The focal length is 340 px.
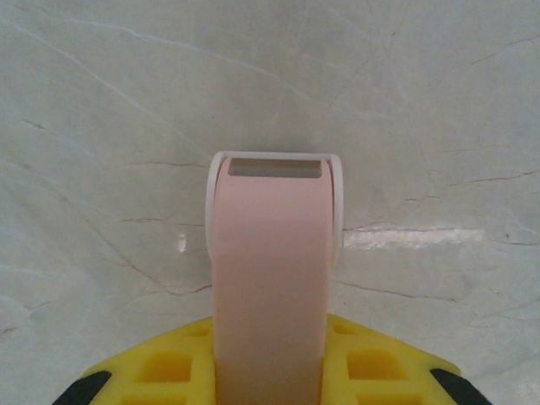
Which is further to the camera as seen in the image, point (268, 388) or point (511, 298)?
point (511, 298)

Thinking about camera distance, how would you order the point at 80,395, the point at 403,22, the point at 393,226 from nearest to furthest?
the point at 80,395 < the point at 403,22 < the point at 393,226

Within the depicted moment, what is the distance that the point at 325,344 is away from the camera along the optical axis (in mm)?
72

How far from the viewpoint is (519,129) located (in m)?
0.09

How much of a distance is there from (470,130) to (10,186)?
122 mm

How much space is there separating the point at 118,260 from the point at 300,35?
0.263ft

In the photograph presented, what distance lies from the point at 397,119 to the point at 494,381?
0.11 meters

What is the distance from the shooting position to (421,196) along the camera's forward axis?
9.4cm

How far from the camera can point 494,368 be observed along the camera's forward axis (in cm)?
12.5

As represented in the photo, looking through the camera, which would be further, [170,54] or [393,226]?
[393,226]

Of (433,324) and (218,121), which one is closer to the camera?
(218,121)

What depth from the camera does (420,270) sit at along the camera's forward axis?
10.5cm

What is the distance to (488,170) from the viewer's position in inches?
3.59

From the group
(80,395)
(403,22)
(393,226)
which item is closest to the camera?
(80,395)

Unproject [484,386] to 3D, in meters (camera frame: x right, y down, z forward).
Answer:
(0.082, 0.070, 0.129)

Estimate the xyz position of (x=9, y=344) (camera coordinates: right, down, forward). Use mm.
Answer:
(-90, 49, 115)

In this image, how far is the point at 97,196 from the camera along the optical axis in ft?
0.30

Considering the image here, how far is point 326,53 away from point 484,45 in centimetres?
3.6

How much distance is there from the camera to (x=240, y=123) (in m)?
0.08

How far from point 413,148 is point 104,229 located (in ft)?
0.29

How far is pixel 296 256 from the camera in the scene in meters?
0.06

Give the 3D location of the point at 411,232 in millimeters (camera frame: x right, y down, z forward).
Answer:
(41, 9, 99)
